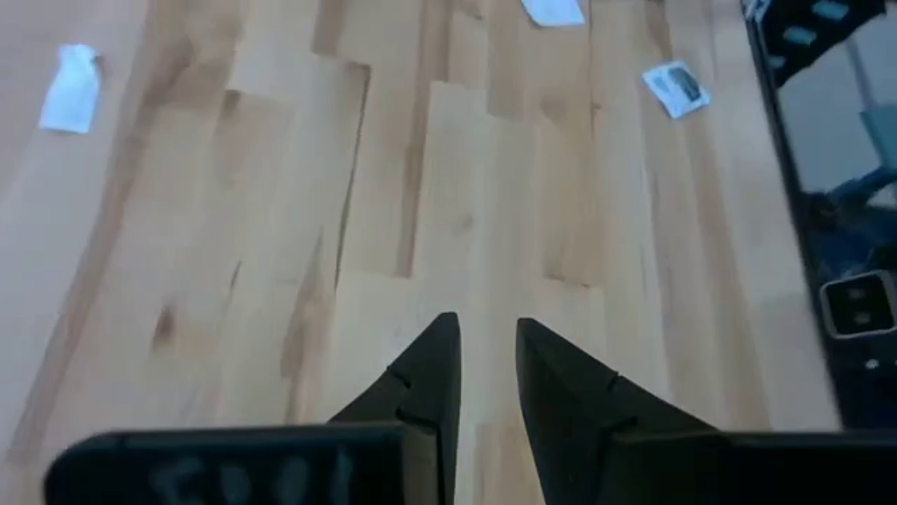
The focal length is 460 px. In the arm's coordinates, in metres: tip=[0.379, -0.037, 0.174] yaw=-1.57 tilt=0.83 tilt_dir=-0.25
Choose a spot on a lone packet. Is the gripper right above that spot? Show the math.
Lone packet: pixel (69, 91)
Where the gripper would land: (394, 412)
Gap right in the image ≈ -0.203 m
Gap up in the image ≈ 0.170 m
Image right, in the arm's axes = (cos(yaw), sin(yaw)) = (cos(-1.57), sin(-1.57)) = (0.001, -1.000)
Image up, in the arm's axes = (-sin(yaw), cos(yaw)) = (1.000, 0.001)
Move = gap right * image right + gap up * image up = -0.203 * (0.001, -1.000) + 0.170 * (1.000, 0.001) = (0.170, 0.203) m
Target = tip + move = (0.379, -0.037) + (0.170, 0.203) = (0.549, 0.166) m
Distance to move = sqrt(0.170^2 + 0.203^2) = 0.265 m
Lined up (within 0.02 m)? 0.265 >= 0.02, so no
